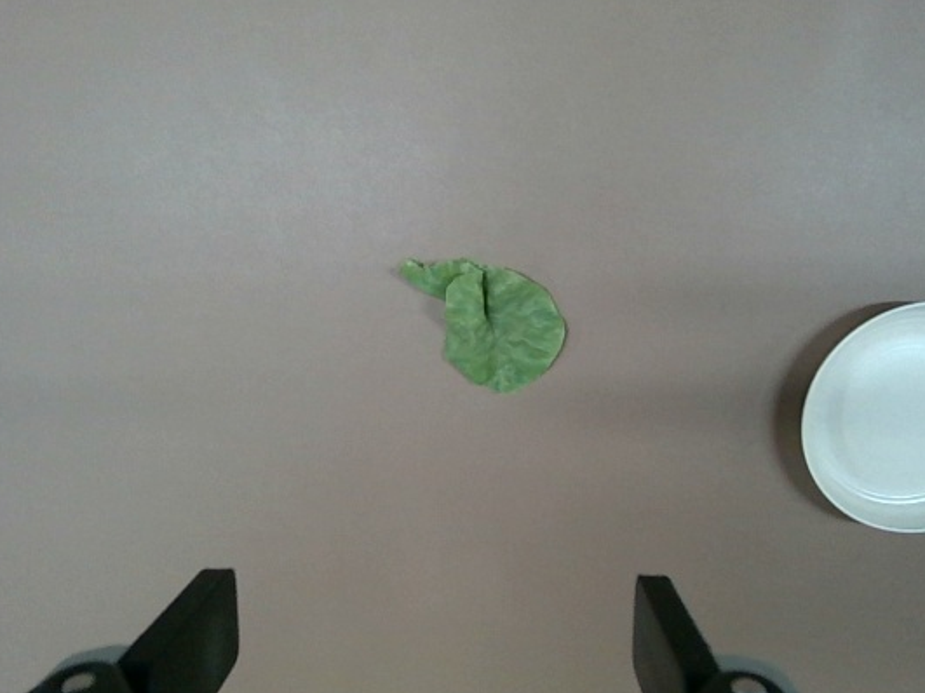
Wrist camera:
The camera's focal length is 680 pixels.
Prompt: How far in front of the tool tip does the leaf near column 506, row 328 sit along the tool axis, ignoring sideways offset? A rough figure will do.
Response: 41 cm

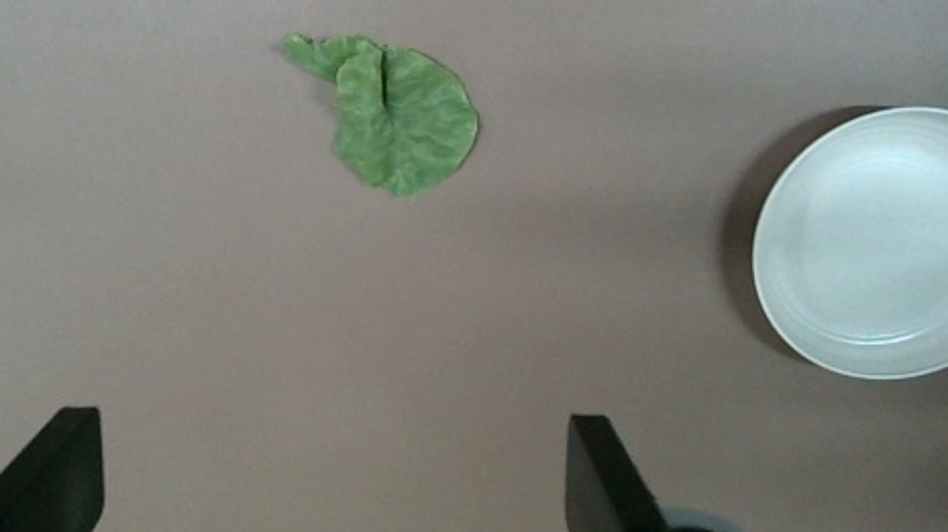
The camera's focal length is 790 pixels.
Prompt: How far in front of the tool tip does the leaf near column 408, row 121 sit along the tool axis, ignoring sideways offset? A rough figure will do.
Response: 40 cm

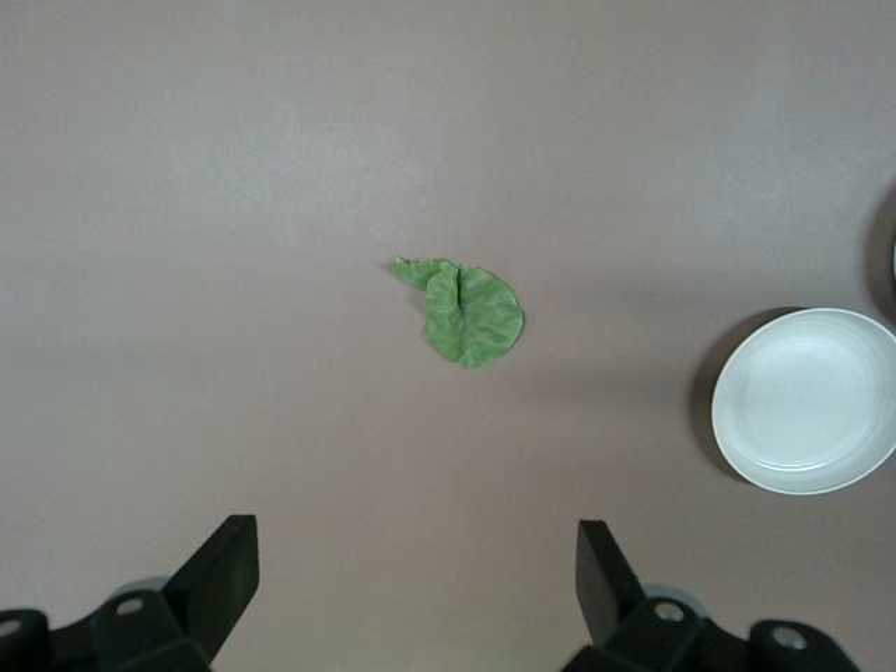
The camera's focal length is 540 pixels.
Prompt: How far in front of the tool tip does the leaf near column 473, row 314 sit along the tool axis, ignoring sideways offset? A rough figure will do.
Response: 40 cm

